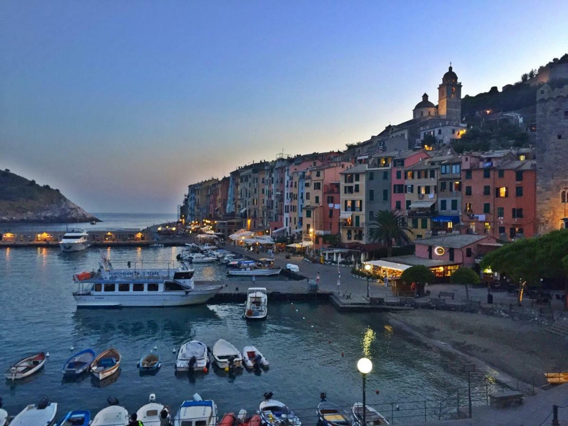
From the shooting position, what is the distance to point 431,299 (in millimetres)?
39750

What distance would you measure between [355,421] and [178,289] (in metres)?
28.1

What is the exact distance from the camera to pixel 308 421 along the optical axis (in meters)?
21.4

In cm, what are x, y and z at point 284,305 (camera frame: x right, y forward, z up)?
(7, 4512, -877)

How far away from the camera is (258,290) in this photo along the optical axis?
43.3m

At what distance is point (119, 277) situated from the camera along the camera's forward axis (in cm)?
4491

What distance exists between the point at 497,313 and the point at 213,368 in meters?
21.5

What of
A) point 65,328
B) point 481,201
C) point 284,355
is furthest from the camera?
point 481,201

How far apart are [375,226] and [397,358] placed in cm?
4090

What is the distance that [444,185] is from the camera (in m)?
61.1

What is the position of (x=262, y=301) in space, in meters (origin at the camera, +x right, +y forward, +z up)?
(-1.83, 40.19, -7.53)

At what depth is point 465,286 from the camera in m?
39.7

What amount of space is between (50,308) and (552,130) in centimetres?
5394

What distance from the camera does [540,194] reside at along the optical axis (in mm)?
51375

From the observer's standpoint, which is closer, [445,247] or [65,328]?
[65,328]

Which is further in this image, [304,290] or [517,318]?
[304,290]

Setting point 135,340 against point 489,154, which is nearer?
point 135,340

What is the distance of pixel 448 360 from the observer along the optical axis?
28.1 metres

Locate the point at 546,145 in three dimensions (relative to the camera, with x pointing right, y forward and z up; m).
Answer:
(28.11, 50.75, 7.27)

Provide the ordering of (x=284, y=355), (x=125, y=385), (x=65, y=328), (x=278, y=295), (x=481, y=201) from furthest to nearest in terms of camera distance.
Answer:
(x=481, y=201), (x=278, y=295), (x=65, y=328), (x=284, y=355), (x=125, y=385)

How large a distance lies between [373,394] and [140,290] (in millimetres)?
27548

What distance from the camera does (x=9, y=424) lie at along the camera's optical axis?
66.3 feet

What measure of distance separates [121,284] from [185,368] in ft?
64.4
